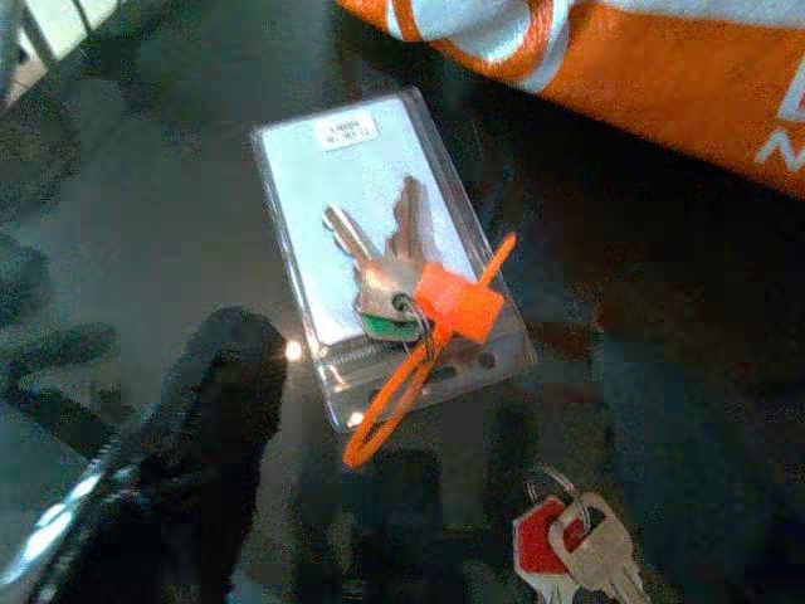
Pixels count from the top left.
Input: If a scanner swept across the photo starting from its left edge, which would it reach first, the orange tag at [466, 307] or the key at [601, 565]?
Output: The orange tag
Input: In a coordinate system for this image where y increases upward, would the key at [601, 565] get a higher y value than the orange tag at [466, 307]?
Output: No
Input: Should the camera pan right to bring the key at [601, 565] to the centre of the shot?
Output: Yes
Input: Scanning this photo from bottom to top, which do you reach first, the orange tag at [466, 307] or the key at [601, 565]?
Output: The key
